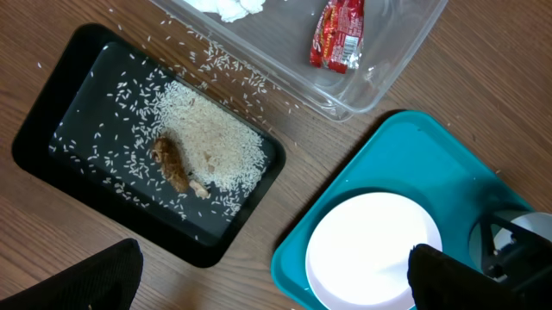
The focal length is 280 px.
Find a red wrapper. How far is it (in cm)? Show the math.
Location: (338, 34)
Edge pixels: (317, 27), (360, 39)
Size in the image = sqrt((360 - 317)^2 + (39 - 27)^2) = 45 px
True size: about 5.3 cm
Depth = focal length * true size / size in the image = 280 * 5.3 / 45 = 33.0 cm
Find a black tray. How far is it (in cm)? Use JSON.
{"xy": [73, 106], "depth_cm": 33.9}
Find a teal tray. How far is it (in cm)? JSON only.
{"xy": [412, 163], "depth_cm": 37.8}
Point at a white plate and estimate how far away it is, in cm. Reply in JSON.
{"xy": [366, 235], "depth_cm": 38.7}
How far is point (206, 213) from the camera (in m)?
0.37
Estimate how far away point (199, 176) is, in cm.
36.1
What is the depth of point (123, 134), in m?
0.35
